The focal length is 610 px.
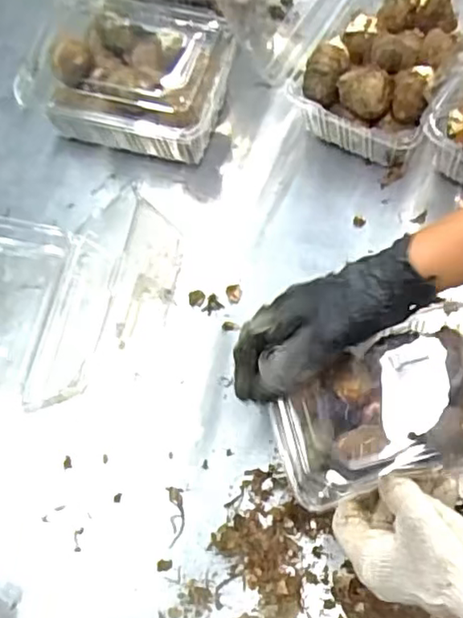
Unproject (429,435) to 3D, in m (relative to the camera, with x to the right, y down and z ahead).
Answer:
(0.138, 0.089, 0.402)

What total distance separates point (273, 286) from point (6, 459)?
0.871 feet

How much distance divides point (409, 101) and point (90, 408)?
37.1cm

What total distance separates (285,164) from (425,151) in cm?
13.0

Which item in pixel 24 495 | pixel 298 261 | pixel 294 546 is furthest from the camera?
pixel 298 261

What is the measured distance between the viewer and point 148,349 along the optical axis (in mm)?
543

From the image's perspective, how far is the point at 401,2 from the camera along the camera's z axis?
626 millimetres

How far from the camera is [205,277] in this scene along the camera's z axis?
56.8cm

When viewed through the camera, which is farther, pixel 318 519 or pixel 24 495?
pixel 24 495

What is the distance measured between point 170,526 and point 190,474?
0.044m

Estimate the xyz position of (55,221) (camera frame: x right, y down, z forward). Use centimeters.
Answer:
(-15.7, -7.0, 62.0)

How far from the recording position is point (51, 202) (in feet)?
2.116

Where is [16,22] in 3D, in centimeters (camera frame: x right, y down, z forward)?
(-21.8, -28.5, 76.1)

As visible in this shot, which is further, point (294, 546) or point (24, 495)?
point (24, 495)

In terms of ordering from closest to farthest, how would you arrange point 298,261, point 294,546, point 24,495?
point 294,546
point 24,495
point 298,261

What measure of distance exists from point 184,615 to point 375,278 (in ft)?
0.924

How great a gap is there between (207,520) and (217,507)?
1.2cm

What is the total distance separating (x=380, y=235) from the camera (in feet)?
1.858

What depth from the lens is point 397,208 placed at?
57.5 centimetres

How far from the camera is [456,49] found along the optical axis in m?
0.578

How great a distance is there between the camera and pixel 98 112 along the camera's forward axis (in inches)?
23.81

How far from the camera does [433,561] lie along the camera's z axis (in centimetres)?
32.8
